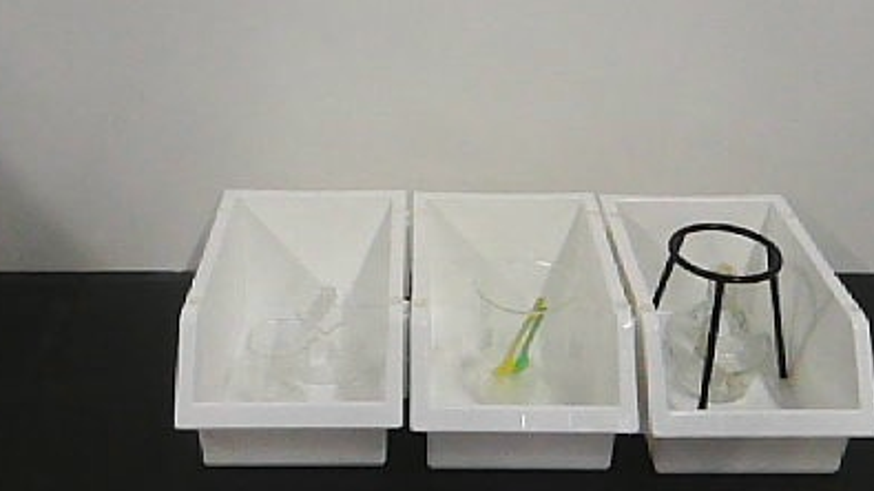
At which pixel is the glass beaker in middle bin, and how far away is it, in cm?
(516, 304), 92.7 cm
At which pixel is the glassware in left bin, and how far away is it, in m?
(290, 357), 0.863 m
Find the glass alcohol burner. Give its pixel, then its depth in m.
(737, 370), 0.857 m
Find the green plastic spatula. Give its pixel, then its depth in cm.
(521, 357), 83.7 cm
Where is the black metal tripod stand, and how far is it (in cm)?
(675, 244), 90.6 cm
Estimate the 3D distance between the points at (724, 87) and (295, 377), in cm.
43.8
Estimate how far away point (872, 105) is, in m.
0.957
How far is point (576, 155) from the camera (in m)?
0.967
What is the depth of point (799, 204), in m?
0.991
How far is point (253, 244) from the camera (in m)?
0.927
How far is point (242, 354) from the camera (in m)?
0.889
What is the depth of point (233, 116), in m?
0.950
